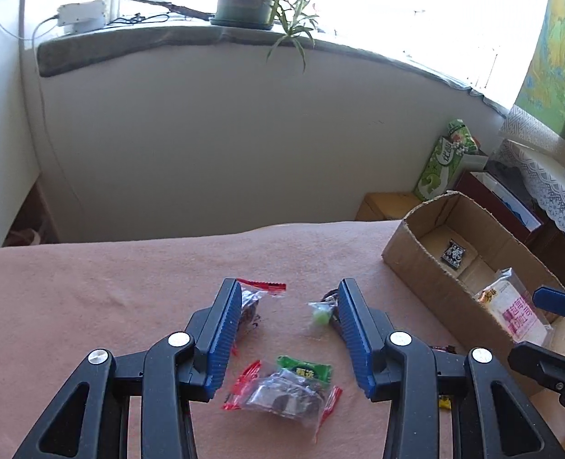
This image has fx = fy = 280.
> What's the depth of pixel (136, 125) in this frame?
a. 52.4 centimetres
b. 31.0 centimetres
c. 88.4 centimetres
a
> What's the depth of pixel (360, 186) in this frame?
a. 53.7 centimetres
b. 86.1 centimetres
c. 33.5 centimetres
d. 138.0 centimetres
b
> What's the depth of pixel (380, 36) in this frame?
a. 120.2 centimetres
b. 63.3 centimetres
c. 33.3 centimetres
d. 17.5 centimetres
a
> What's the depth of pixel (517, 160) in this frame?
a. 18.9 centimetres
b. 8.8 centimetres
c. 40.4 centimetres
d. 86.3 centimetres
d
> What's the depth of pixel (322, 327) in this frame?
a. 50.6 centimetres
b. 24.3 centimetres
b
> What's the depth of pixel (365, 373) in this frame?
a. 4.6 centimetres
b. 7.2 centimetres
b
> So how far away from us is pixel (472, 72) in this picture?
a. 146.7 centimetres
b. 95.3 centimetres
a
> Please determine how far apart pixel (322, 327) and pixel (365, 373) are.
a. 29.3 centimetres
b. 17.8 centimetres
b
